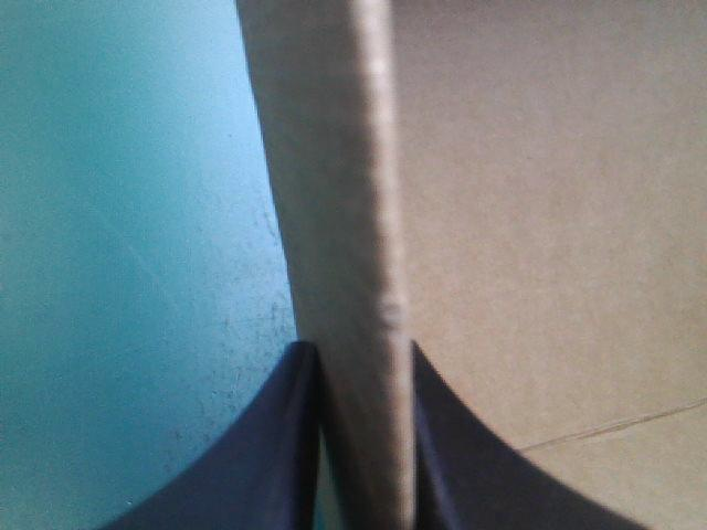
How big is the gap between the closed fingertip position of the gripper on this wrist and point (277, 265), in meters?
0.272

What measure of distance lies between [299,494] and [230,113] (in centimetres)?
38.4

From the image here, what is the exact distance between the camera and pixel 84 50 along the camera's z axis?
1.426 feet

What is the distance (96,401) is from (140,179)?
15.6 cm

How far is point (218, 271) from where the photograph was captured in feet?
1.249

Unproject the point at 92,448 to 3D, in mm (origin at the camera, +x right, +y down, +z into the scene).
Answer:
(-155, 128, 333)

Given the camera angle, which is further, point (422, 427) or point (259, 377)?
point (259, 377)

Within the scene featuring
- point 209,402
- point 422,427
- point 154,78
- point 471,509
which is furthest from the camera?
point 154,78

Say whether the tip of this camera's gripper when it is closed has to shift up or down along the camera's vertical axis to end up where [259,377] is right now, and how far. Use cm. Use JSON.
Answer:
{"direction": "down", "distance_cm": 6.0}

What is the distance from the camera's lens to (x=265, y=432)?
0.081m

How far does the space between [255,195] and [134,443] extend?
0.596ft

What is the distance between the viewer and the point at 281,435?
80mm

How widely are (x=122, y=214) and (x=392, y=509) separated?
1.138 ft

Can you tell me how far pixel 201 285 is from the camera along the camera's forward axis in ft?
1.234

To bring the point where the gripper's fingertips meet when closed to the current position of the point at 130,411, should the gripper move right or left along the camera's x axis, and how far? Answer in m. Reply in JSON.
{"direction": "left", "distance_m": 0.137}

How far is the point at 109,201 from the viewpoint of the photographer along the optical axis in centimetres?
39.1

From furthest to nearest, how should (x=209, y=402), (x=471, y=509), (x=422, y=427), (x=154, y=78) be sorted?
(x=154, y=78), (x=209, y=402), (x=422, y=427), (x=471, y=509)

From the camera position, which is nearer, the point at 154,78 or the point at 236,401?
the point at 236,401

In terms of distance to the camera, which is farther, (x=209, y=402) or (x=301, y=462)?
(x=209, y=402)

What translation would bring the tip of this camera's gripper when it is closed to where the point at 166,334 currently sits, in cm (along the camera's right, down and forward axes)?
(-12.2, 3.2, 24.1)

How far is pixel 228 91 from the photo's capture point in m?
0.434

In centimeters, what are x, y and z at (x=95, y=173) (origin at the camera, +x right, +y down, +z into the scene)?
(-18.3, -4.6, 39.8)

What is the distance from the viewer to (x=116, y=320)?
361 millimetres

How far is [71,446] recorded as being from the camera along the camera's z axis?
1.090 ft

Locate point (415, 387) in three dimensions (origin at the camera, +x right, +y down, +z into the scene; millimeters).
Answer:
(11, 25, 93)

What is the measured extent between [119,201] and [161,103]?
87mm

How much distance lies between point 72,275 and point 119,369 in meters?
0.073
